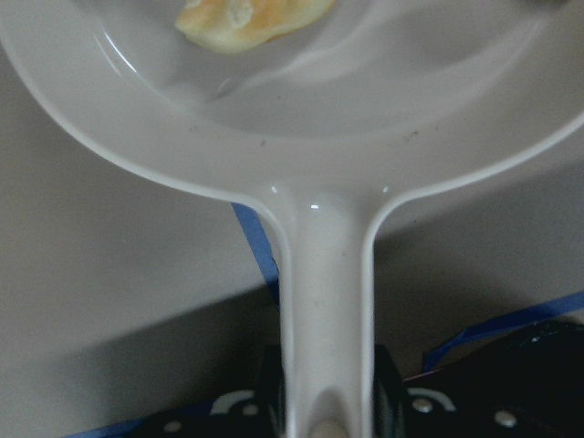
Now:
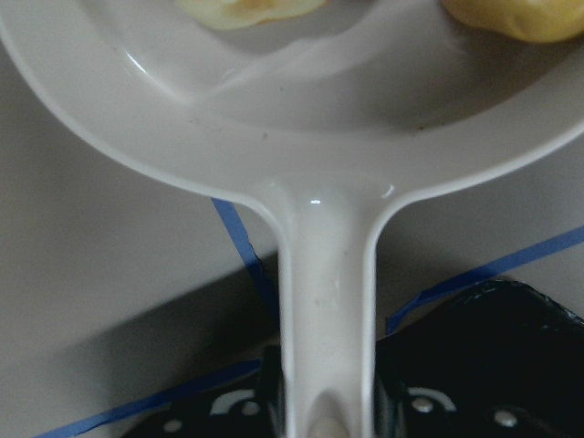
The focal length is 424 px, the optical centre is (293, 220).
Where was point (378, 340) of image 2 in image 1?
[411, 377]
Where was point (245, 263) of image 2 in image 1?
[266, 280]
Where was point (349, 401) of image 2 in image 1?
moved
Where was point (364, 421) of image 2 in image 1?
moved
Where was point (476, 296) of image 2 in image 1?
[533, 338]
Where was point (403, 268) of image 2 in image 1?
[449, 299]
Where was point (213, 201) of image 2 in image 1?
[234, 209]
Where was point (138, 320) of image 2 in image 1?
[143, 333]
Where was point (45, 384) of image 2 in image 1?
[40, 392]
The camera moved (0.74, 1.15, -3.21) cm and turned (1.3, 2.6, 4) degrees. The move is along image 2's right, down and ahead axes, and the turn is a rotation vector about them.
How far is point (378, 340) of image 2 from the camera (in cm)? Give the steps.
Match in image 1: (411, 377)
Lens distortion: small
With the camera's turn undone = (411, 377) rotated by (-1.3, -2.6, -4) degrees = (402, 378)
Parallax in y = 378 − 340 = 38 px
Pixels from centre = 378 − 220 = 158 px
Depth = (focal length × move down − pixels from centre × move ahead) ÷ parallax = (424 × 1.15 − 158 × (-3.21)) ÷ 38 = (487.6 − (-507.18)) ÷ 38 = 994.78 ÷ 38 = 26.2 cm
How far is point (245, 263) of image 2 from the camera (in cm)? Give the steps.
Match in image 1: (266, 280)
Lens distortion: small
With the camera's turn undone = (266, 280) rotated by (-1.3, -2.6, -4) degrees = (251, 293)
Parallax in y = 293 − 263 = 30 px
Pixels from centre = 293 − 220 = 73 px
Depth = (focal length × move down − pixels from centre × move ahead) ÷ parallax = (424 × 1.15 − 73 × (-3.21)) ÷ 30 = (487.6 − (-234.33)) ÷ 30 = 721.93 ÷ 30 = 24.1 cm
